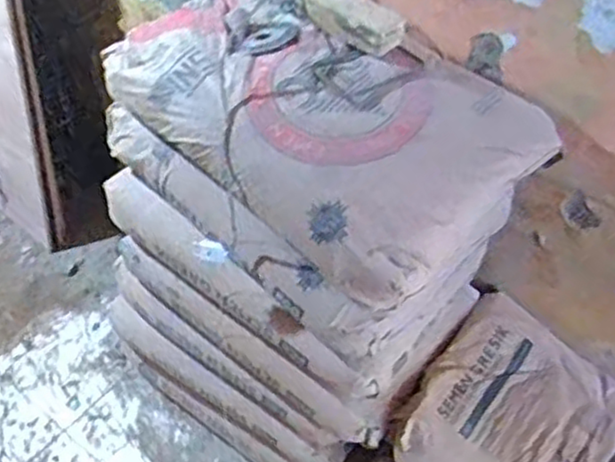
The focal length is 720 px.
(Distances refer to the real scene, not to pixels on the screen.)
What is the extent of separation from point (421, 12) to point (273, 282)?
46.9 cm

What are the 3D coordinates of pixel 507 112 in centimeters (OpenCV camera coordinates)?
(26.4, -15.7, 101.1)

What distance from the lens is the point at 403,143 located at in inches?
37.53

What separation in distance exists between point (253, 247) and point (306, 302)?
0.112 m

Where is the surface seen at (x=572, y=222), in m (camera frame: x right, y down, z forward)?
(0.418, -0.011, 1.207)

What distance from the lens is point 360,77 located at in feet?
3.249

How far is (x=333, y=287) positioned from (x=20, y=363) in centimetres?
106.3

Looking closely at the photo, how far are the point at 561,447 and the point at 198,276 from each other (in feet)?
2.175

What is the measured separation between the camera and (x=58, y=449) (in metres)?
1.556

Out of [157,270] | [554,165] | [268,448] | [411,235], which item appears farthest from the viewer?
[268,448]

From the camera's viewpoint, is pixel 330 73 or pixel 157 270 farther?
pixel 157 270

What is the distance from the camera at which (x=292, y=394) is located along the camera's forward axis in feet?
4.037

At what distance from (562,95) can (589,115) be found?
0.047m

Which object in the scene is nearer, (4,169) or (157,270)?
(157,270)

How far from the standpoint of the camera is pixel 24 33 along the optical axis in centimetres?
154.5

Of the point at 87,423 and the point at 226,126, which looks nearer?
the point at 226,126

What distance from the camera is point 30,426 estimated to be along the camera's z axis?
62.41 inches

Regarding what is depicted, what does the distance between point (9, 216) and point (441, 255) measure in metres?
1.502

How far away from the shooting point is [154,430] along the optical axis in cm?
160.6

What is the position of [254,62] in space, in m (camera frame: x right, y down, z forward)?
(-0.075, -0.232, 1.004)

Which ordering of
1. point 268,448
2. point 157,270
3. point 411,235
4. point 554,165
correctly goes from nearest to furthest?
point 411,235 → point 554,165 → point 157,270 → point 268,448

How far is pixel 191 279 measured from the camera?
4.072 ft

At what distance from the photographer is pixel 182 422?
1.617m
